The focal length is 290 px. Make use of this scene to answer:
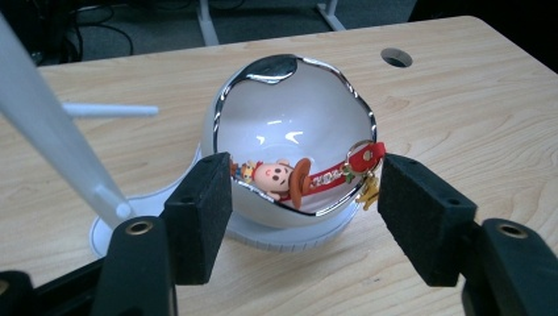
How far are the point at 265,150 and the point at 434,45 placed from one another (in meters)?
0.386

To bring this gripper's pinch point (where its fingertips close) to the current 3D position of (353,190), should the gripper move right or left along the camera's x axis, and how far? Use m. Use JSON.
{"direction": "right", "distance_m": 0.044}

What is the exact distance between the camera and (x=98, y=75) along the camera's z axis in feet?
1.121

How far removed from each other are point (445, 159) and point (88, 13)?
72.04 inches

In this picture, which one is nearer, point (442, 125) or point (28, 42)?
point (442, 125)

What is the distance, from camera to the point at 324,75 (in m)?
0.238

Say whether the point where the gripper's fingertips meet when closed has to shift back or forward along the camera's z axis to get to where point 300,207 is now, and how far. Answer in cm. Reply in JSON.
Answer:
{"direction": "forward", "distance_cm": 11.0}

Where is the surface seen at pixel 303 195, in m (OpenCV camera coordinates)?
(0.020, 0.030, 0.228)

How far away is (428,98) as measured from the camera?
389mm

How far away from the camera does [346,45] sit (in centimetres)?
44.0

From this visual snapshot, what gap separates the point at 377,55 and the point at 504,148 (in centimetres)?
21.1

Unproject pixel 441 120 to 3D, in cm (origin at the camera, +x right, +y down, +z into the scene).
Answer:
(21.1, -4.8, 36.5)

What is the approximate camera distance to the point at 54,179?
0.259m

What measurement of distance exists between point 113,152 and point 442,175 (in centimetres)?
34.8

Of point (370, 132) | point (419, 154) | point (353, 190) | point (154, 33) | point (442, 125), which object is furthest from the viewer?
point (154, 33)

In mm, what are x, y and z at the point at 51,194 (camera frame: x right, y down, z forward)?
(-201, 33, 251)

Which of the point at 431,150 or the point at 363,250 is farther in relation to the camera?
the point at 431,150

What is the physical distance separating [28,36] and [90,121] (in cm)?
131.1

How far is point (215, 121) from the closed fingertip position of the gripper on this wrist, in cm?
9.2

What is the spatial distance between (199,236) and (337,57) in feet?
1.312

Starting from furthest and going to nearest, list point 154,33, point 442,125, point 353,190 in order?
point 154,33, point 442,125, point 353,190

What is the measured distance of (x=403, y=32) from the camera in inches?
19.08

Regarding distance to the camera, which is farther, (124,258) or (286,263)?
(286,263)

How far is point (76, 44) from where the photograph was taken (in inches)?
52.59

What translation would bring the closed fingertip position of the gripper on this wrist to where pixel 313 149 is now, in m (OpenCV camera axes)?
(0.025, -0.015, 0.168)

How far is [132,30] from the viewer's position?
1.444 metres

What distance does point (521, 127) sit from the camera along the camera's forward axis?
1.230 ft
